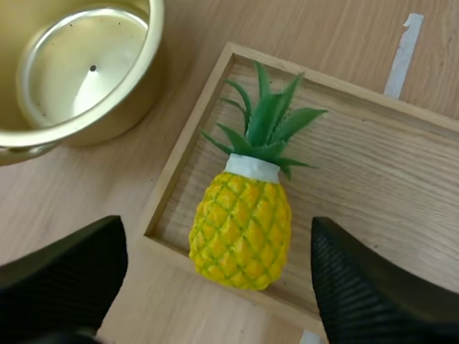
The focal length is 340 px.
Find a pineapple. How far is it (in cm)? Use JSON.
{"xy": [240, 234], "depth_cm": 17.4}
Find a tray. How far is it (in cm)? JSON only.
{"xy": [430, 188], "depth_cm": 22.7}
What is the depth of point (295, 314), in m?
0.204
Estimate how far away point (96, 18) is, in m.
0.291
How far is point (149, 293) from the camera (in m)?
0.230
